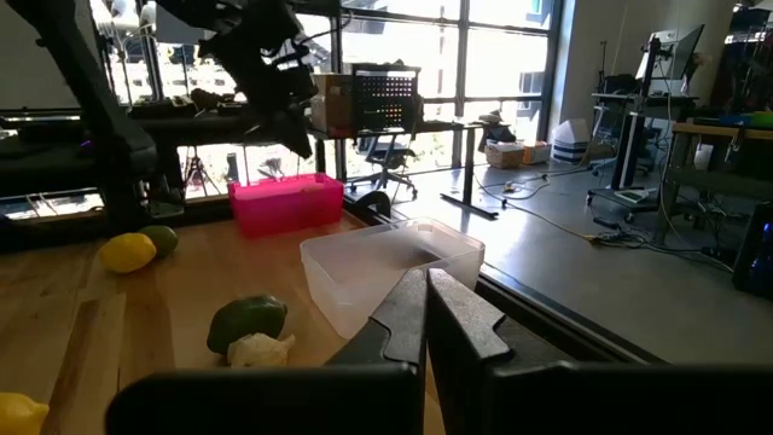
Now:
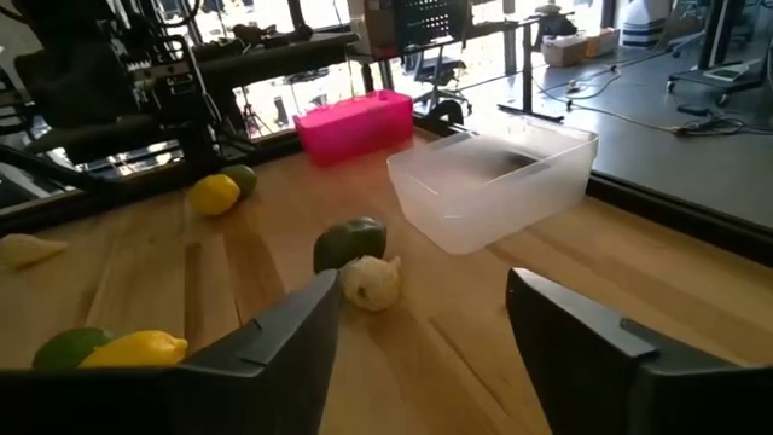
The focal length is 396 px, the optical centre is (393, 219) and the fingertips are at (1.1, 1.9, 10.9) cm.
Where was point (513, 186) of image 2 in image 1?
[409, 281]
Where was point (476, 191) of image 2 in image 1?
[372, 283]
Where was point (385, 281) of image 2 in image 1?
[272, 360]
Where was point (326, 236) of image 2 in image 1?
[226, 309]
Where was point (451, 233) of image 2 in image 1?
[343, 319]
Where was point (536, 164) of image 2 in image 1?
[437, 263]
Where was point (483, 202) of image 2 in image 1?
[376, 293]
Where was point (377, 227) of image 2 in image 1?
[277, 306]
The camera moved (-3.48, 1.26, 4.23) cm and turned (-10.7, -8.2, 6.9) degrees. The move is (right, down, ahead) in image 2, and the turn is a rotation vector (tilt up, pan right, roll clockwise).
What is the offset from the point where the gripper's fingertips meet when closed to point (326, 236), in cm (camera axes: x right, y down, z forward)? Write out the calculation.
Match in image 1: (226, 309)
Lens distortion: small, but the shift is too small to rely on once the turn is undone
Depth ≈ 34.4 cm
Right of the camera = (x − centre x) × depth ÷ focal length = (326 − 393) × 34.4 ÷ 396 = -5.8 cm
Down from the camera = (y − centre y) × depth ÷ focal length = (236 − 219) × 34.4 ÷ 396 = 1.5 cm
From the fingertips = (right, down, depth) − fingertips = (-5.8, 1.5, 34.4) − (1.1, 1.9, 10.9) = (-6.9, -0.4, 23.5) cm
Between the fingers? no
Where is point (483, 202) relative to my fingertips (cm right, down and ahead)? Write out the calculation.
Match in image 1: (376, 293)
Lens distortion: small
Corrected for the turn = (376, 293) rotated by (10.7, 8.2, -6.9) degrees = (437, 217)
Parallax in x = 437 − 483 = -46 px
Pixels from centre = 437 − 393 = 44 px
Depth = (focal length × move right − pixels from centre × move ahead) ÷ parallax = (396 × (-3.48) − 44 × 4.23) ÷ (-46) = (-1378.08 − 186.12) ÷ (-46) = -1564.2 ÷ (-46) = 34.0 cm
Right of the camera = (x − centre x) × depth ÷ focal length = (483 − 393) × 34.0 ÷ 396 = 7.7 cm
Down from the camera = (y − centre y) × depth ÷ focal length = (202 − 219) × 34.0 ÷ 396 = -1.5 cm
From the fingertips = (right, down, depth) − fingertips = (7.7, -1.5, 34.0) − (1.1, 1.9, 10.9) = (6.6, -3.4, 23.1) cm
Between the fingers? no
